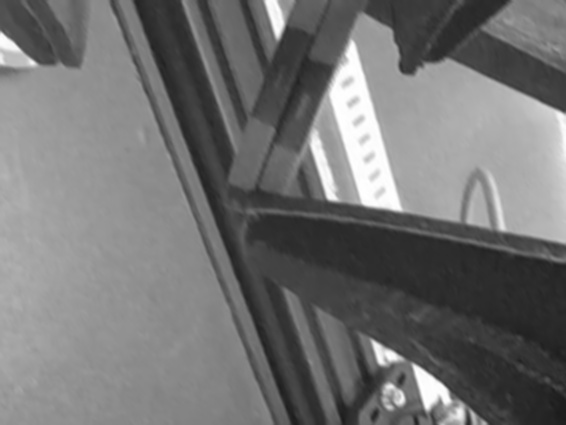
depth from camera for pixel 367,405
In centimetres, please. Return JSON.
{"answer_cm": 41.0}
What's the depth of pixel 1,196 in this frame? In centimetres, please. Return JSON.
{"answer_cm": 26.2}
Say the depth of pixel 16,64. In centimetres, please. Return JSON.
{"answer_cm": 26.6}
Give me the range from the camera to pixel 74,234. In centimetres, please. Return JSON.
{"answer_cm": 28.5}
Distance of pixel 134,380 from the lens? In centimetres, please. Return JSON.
{"answer_cm": 30.0}
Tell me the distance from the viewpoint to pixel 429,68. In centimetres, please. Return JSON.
{"answer_cm": 53.7}
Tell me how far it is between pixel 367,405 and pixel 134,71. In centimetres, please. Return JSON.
{"answer_cm": 21.1}
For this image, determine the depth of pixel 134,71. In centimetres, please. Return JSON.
{"answer_cm": 31.8}
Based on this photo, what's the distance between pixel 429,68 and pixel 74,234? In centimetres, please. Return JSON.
{"answer_cm": 32.3}
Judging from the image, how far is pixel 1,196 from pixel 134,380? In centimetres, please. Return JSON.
{"answer_cm": 8.8}
